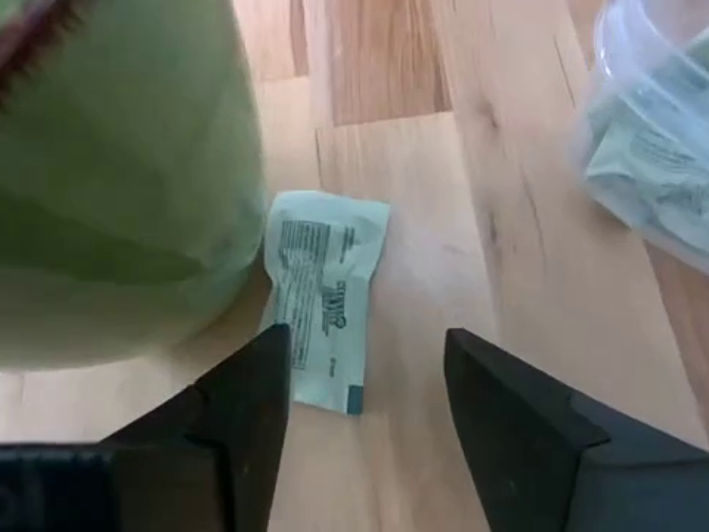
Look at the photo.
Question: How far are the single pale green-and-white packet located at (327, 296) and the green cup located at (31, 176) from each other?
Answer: ~9.7 centimetres

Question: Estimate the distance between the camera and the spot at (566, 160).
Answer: About 15.1 centimetres from the camera.

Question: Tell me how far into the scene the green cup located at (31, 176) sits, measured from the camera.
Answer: It's about 4.5 centimetres away.

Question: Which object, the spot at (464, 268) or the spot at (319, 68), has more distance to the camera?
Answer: It would be the spot at (319, 68).

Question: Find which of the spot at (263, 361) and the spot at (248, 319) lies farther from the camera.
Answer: The spot at (248, 319) is further away.

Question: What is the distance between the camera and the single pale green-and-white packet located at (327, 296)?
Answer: Estimated at 13.7 centimetres.

